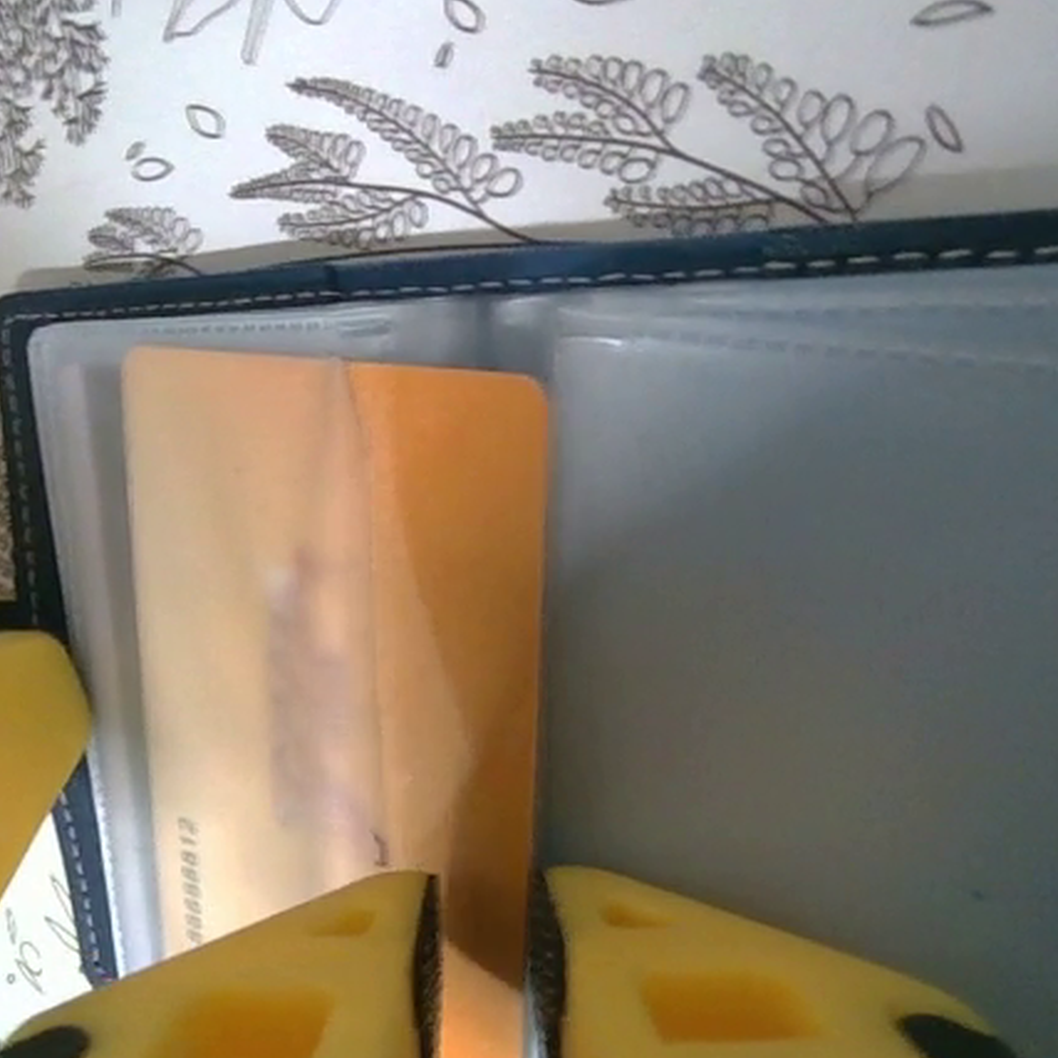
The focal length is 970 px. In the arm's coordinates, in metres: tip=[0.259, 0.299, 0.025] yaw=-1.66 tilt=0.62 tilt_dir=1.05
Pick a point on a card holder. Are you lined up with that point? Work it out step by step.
Card holder: pixel (900, 583)
Where the gripper would land if lowered straight down: (516, 887)
Gap right in the image ~ 0.033 m
Gap up in the image ~ 0.034 m
Image right, in the arm's axes = (cos(yaw), sin(yaw)) = (cos(-1.66), sin(-1.66)) = (-0.089, -0.996)
Image up, in the arm's axes = (-sin(yaw), cos(yaw)) = (0.996, -0.089)
Move = gap right * image right + gap up * image up = 0.033 * (-0.089, -0.996) + 0.034 * (0.996, -0.089) = (0.031, -0.036) m
Goal = tip + move = (0.259, 0.299) + (0.031, -0.036) = (0.290, 0.263) m
Distance to move = sqrt(0.031**2 + (-0.036)**2) = 0.048 m
Lined up (within 0.02 m)? 0.048 >= 0.02, so no
